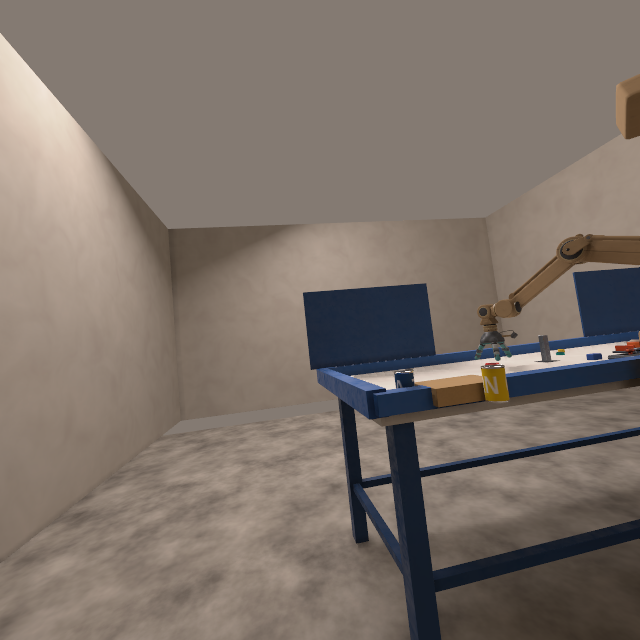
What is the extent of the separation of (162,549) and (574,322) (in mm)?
5994

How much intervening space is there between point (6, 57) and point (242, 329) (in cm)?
398.5

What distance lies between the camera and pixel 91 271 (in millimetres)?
2884

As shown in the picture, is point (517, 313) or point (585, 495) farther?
point (585, 495)

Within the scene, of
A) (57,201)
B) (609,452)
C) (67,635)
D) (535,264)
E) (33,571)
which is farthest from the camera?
(535,264)

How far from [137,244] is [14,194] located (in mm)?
1995

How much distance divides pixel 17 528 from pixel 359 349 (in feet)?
7.784

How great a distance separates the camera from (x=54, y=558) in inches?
67.25

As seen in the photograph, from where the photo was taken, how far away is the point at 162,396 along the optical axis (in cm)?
440.5

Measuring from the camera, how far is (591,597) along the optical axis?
113.0 centimetres

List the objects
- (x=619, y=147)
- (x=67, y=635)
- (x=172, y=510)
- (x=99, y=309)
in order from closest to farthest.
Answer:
(x=67, y=635) < (x=172, y=510) < (x=99, y=309) < (x=619, y=147)

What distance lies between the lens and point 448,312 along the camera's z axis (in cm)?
613.6

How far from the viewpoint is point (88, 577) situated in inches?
59.99

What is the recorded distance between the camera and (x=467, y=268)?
20.680 feet

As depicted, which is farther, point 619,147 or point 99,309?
point 619,147

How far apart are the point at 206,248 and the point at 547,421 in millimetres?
5569

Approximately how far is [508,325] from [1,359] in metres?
7.227

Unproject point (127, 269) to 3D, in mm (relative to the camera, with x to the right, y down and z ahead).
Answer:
(-2344, -615, 3649)

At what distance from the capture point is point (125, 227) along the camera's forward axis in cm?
369.9

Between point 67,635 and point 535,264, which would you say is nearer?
point 67,635

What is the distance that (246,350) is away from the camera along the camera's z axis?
5422mm

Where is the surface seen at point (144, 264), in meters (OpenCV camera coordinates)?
(-2.450, -0.775, 4.185)

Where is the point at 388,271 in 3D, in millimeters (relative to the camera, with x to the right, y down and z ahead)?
(1374, -973, 6011)
